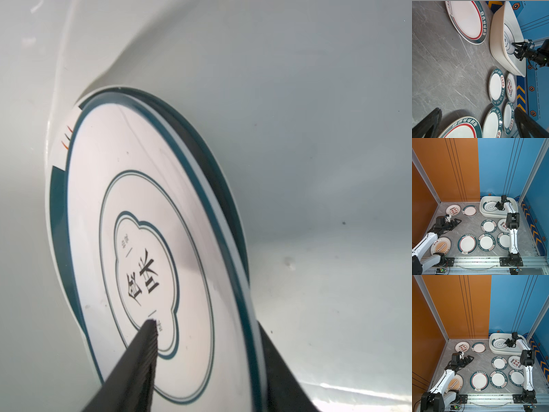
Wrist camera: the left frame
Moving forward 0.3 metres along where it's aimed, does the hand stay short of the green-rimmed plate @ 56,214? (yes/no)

no

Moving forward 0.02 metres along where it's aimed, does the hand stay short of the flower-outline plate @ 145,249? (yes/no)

yes

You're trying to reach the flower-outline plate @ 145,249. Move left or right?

left

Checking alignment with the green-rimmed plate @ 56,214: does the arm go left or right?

left

